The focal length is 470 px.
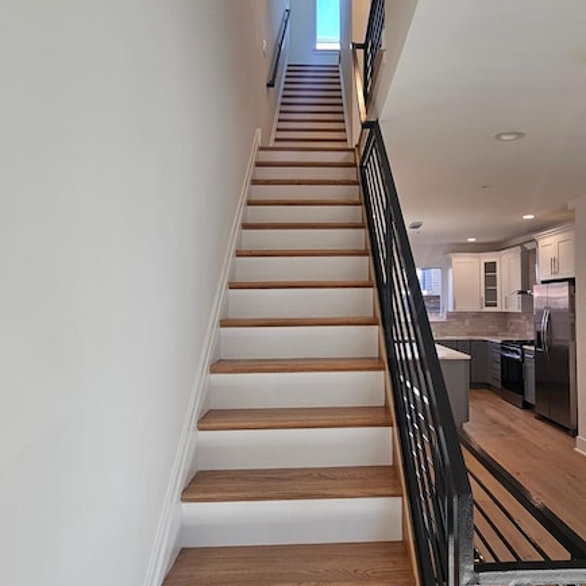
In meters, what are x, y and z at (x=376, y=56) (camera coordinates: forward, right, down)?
(3.04, 0.55, -1.56)

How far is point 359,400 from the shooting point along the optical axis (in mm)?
2281

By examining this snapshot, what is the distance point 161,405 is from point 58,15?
3.90 feet

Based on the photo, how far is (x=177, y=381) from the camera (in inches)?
73.8

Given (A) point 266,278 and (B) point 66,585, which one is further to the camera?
(A) point 266,278

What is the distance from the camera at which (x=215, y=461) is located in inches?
82.0

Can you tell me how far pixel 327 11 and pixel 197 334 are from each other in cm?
796

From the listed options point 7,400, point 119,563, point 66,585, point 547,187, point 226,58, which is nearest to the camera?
point 7,400

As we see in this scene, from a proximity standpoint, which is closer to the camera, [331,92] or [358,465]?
[358,465]

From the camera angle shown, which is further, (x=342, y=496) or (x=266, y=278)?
(x=266, y=278)

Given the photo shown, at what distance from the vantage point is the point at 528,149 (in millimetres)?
3154

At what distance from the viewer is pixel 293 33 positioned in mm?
7630

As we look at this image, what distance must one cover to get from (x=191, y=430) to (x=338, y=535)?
727 mm

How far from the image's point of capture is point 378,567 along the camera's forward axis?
1.61 metres

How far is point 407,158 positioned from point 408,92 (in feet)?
3.76

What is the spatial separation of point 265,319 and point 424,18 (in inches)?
65.3

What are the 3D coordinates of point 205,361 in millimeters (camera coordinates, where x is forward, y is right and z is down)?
(2294, -412, 327)

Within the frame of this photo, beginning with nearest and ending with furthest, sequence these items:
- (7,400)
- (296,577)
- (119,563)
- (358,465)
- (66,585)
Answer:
(7,400) < (66,585) < (119,563) < (296,577) < (358,465)

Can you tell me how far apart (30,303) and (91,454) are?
0.44 m

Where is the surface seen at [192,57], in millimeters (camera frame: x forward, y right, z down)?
(2112, -441, -1048)

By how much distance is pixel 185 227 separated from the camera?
2.00 m

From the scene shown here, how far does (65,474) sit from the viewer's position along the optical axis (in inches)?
42.0

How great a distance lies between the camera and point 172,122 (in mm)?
1804
